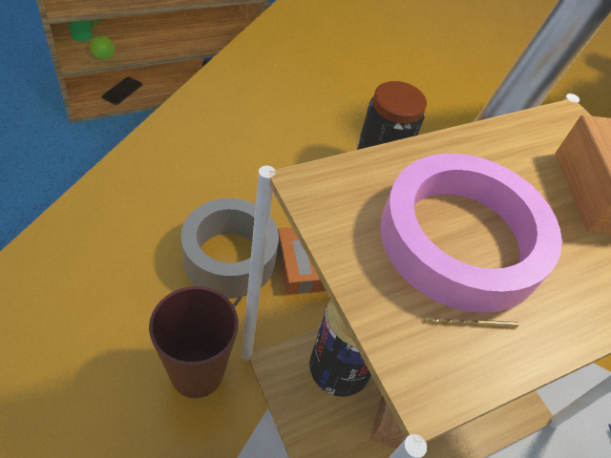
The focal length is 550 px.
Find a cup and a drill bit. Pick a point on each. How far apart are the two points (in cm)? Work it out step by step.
Cup: at (194, 338), depth ≈ 56.7 cm
Drill bit: at (474, 322), depth ≈ 31.1 cm
Offset across the image ≈ 21.9 cm
Depth offset = 56.7 − 31.1 = 25.6 cm
Distance = √(offset across the image² + depth offset²) = √(21.9² + 25.6²) = 33.7 cm
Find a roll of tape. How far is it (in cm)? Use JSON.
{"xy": [215, 225], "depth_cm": 66.4}
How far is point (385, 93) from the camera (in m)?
0.655
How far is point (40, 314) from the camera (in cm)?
58.9
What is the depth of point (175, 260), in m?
0.653
